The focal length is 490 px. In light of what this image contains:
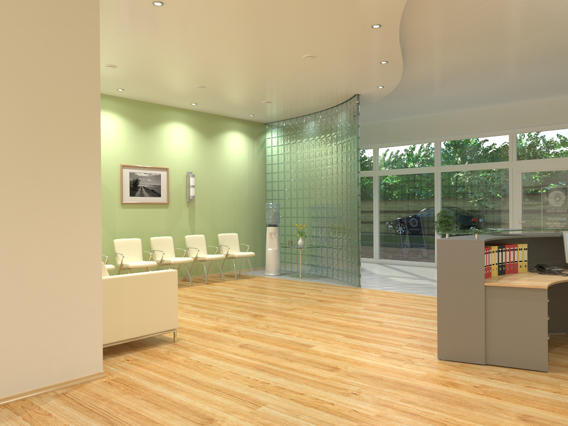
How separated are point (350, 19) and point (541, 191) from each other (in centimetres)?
669

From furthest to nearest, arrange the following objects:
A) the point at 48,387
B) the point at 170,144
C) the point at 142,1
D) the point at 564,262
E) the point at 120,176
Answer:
the point at 170,144 > the point at 120,176 > the point at 564,262 > the point at 142,1 > the point at 48,387

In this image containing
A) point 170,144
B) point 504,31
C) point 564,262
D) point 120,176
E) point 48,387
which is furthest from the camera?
point 170,144

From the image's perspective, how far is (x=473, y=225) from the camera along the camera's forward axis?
425 inches

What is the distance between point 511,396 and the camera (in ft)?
11.5

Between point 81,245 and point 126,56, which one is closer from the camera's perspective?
point 81,245

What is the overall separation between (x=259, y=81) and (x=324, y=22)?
2.53 metres

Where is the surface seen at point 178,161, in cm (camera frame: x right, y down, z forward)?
(-204, -99, 952)

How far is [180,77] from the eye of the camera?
7.36m

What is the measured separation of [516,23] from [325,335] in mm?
4204

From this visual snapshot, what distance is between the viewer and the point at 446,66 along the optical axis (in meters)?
7.41

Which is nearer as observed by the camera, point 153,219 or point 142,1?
point 142,1

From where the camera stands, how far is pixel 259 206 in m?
11.2

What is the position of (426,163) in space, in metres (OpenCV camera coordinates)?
(3.33, -1.15, 11.53)

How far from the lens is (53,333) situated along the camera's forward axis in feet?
12.2

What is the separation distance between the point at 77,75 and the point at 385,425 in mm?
3378

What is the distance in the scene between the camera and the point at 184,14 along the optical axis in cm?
502

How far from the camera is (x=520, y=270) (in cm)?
487

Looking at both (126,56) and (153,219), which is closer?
(126,56)

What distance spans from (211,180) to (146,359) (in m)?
6.00

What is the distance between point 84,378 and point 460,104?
8.81m

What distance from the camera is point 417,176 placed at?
1167cm

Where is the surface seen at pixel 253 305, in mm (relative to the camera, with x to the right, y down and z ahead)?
(-438, 1313, 6993)
